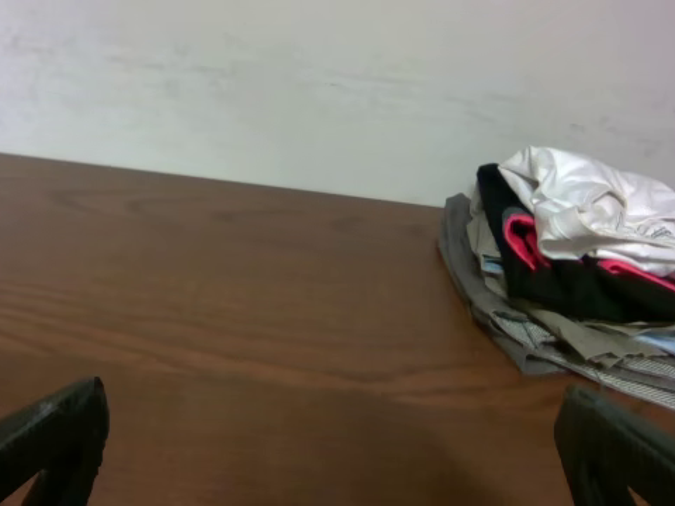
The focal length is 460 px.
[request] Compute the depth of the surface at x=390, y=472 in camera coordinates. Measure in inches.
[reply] Looks like 10.7 inches.
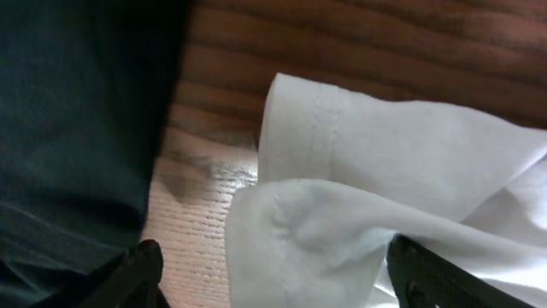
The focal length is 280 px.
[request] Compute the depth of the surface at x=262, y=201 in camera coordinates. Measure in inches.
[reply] Looks like 4.0 inches.
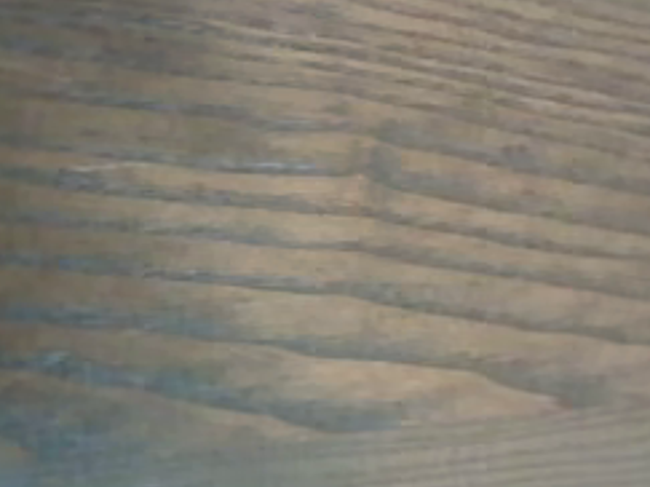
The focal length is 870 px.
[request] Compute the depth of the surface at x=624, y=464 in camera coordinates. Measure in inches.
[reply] Looks like 11.4 inches.
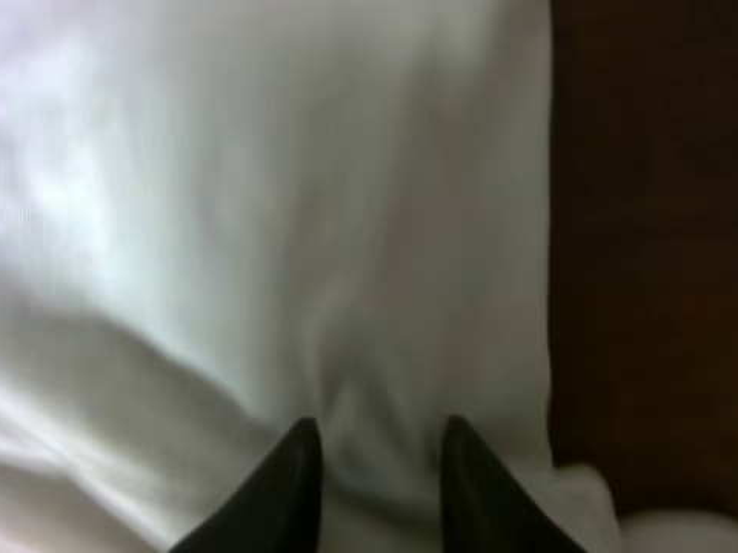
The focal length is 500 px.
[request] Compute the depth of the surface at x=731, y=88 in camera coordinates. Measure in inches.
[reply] Looks like 3.4 inches.
